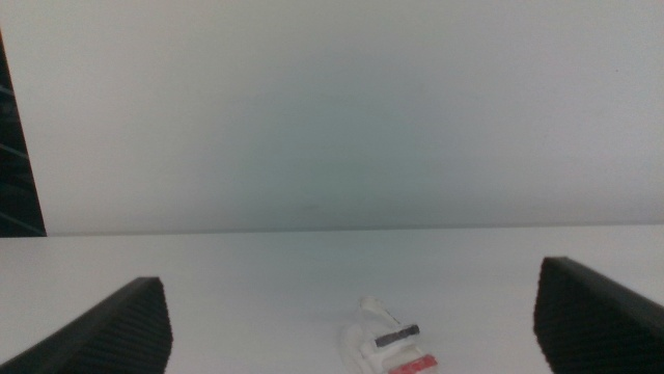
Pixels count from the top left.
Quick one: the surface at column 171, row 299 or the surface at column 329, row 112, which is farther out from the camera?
The surface at column 329, row 112 is more distant.

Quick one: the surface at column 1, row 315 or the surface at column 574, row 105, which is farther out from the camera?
The surface at column 574, row 105 is more distant.

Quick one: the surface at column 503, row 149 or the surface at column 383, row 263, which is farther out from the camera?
The surface at column 503, row 149 is more distant.

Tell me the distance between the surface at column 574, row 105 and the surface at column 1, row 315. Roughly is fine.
Around 0.72 metres.

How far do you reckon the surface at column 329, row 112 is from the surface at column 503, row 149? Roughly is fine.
~0.25 metres

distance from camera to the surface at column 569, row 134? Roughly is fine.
The camera is 0.66 metres from the surface at column 569, row 134.

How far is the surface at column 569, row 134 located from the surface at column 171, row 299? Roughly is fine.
0.56 metres or so.

